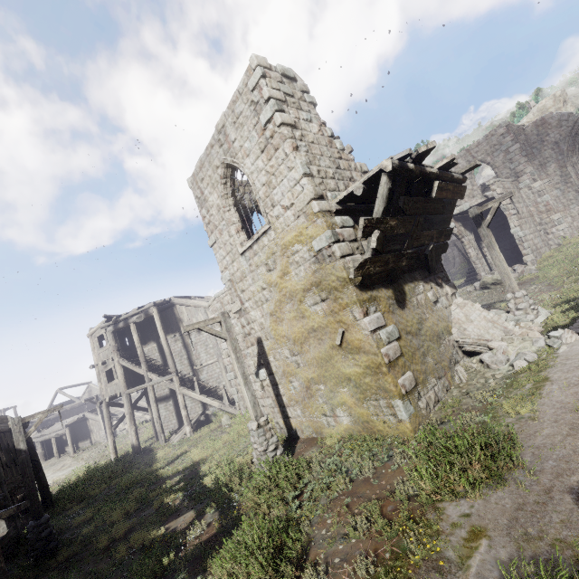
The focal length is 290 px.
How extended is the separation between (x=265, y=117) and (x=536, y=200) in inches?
961

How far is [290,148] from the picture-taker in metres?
8.10

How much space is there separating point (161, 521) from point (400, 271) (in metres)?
10.9

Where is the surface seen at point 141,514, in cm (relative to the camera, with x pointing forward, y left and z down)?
(1034, 529, 803)

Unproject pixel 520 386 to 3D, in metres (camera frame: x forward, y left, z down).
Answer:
(6.78, -5.41, 2.28)

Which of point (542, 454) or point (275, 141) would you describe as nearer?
point (542, 454)

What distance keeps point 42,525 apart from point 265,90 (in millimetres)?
15910

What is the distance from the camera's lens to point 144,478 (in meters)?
14.4

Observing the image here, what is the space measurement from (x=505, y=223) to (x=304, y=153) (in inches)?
945

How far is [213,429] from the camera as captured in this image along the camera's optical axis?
62.6 feet

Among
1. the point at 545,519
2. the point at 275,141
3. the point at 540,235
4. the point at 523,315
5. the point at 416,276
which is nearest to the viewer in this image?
the point at 545,519

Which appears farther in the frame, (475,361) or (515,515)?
(475,361)

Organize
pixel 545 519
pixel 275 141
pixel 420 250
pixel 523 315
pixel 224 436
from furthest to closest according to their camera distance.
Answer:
pixel 224 436, pixel 523 315, pixel 420 250, pixel 275 141, pixel 545 519

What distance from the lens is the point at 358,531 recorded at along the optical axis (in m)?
4.99

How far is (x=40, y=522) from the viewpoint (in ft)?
32.5

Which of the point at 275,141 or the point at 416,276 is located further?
the point at 416,276

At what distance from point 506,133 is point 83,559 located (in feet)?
112

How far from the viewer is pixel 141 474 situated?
1459 cm

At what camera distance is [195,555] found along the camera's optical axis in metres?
6.75

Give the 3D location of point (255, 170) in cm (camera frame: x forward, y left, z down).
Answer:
(938, 110, -386)

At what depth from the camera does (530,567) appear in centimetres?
319

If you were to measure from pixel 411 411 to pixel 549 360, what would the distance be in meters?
3.75

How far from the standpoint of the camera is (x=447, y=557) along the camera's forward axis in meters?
3.77
